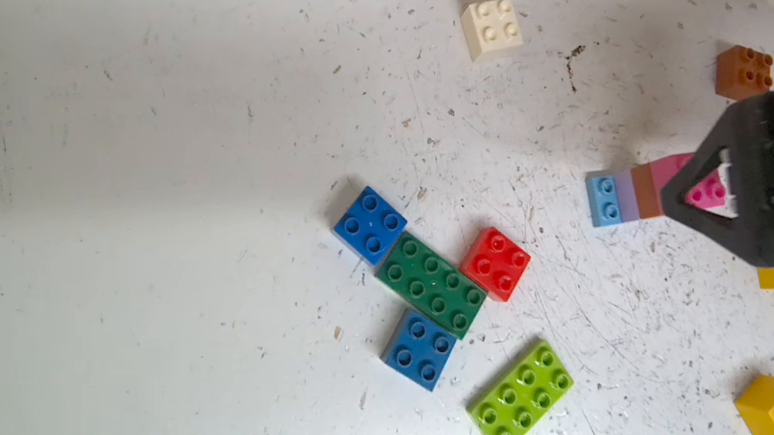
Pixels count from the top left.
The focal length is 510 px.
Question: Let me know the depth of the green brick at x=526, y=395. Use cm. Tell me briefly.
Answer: The green brick at x=526, y=395 lies at roughly 31.0 cm from the camera.

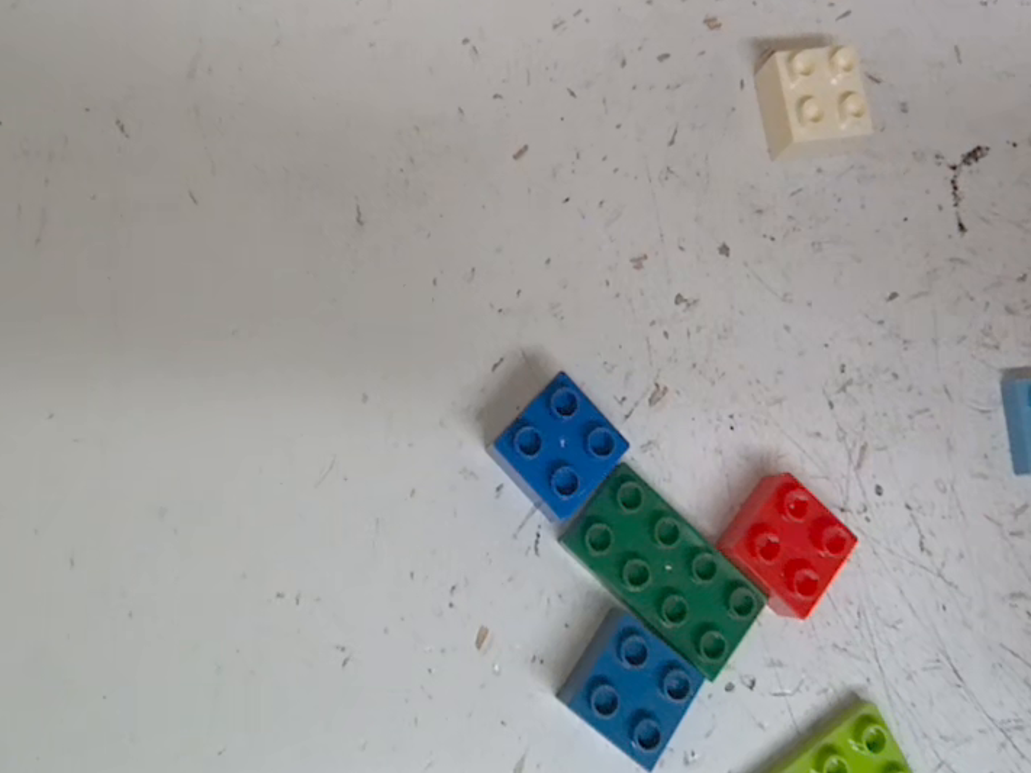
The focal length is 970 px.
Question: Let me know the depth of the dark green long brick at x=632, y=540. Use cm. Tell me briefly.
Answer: The dark green long brick at x=632, y=540 lies at roughly 30.6 cm from the camera.

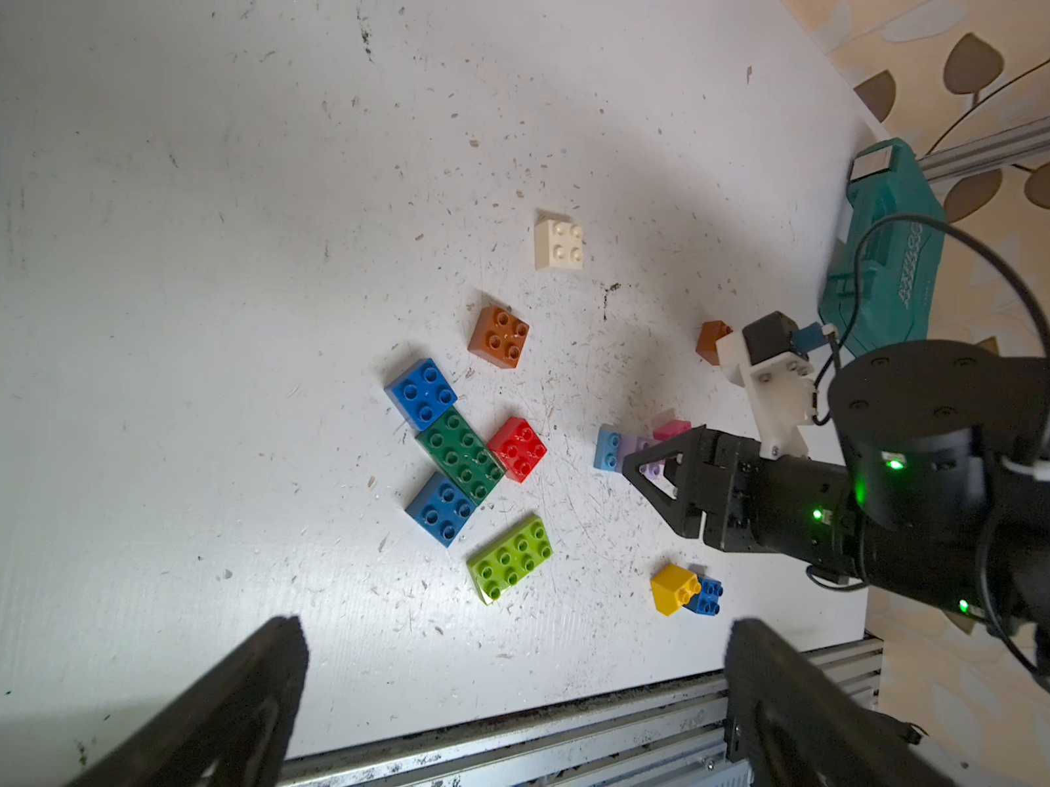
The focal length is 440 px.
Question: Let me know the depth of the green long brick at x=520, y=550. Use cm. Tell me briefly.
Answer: The green long brick at x=520, y=550 lies at roughly 32.0 cm from the camera.

